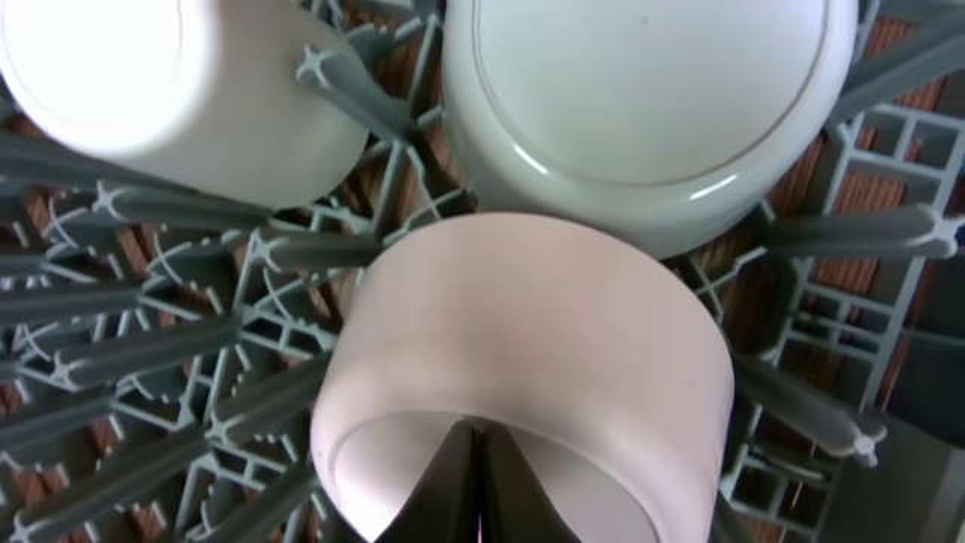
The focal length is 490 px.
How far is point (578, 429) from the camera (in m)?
0.091
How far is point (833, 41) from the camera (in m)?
0.108
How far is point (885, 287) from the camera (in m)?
0.185
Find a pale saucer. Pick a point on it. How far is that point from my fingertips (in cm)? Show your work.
Where the fingertips would meet: at (477, 448), depth: about 9.5 cm
Pale saucer: at (649, 106), depth: about 11.6 cm
Ahead = object depth - fingertip depth = 11.6 - 9.5 = 2.1 cm
Right of the fingertips: about 4.1 cm
Down from the fingertips: about -7.4 cm
Total distance = sqrt(ahead^2 + right^2 + down^2) = sqrt(2.1^2 + 4.1^2 + (-7.4)^2) = 8.7 cm
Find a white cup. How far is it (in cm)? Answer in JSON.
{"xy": [166, 76], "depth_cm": 11.1}
